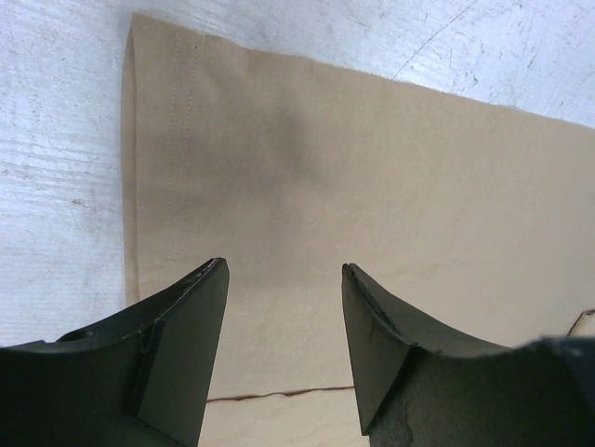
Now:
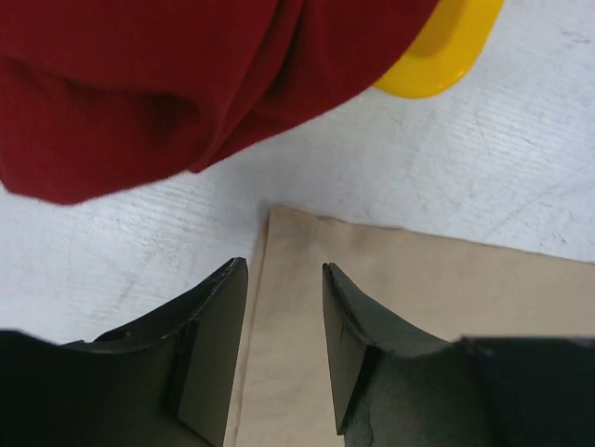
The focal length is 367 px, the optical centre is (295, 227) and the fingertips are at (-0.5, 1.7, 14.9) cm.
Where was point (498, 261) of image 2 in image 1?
[413, 103]
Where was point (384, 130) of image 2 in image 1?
out of view
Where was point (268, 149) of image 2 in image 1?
out of view
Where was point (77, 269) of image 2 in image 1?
out of view
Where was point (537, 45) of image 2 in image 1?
out of view
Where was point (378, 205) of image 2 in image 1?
[275, 22]
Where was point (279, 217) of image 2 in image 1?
[145, 28]
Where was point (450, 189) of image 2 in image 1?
[357, 5]
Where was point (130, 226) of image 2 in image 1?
out of view
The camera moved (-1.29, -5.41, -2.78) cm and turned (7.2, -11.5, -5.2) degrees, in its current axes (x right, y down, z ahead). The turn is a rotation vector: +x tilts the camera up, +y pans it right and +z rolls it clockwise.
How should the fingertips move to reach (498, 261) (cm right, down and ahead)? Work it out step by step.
Match in image 1: (413, 103)
Lens distortion: small
Corrected for the turn = (413, 103) rotated by (-7.2, 11.5, 5.2) degrees = (505, 159)
Parallax in y = 159 - 261 = -102 px
Pixels from centre = 159 - 227 = -68 px
Depth = (focal length * move down - pixels from centre * move ahead) / parallax = (367 * (-5.41) - (-68) * (-2.78)) / (-102) = (-1985.47 - 189.04) / (-102) = -2174.51 / (-102) = 21.3 cm
Right of the camera ≈ 11.9 cm
Down from the camera ≈ 2.0 cm
Offset = (right, down, depth) - fingertips = (11.9, 2.0, 21.3) - (-0.5, 1.7, 14.9) = (12.4, 0.3, 6.4) cm
Would closing now pinch that exact spot? no
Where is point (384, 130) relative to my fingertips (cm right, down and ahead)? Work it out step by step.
Match in image 1: out of view, so can't triangulate
Estimated depth ≈ 17.5 cm
Right of the camera = (x - centre x) * depth / focal length = (384 - 295) * 17.5 / 367 = 4.2 cm
Down from the camera = (y - centre y) * depth / focal length = (130 - 227) * 17.5 / 367 = -4.6 cm
Offset = (right, down, depth) - fingertips = (4.2, -4.6, 17.5) - (-0.5, 1.7, 14.9) = (4.7, -6.3, 2.6) cm
Would closing now pinch that exact spot? no
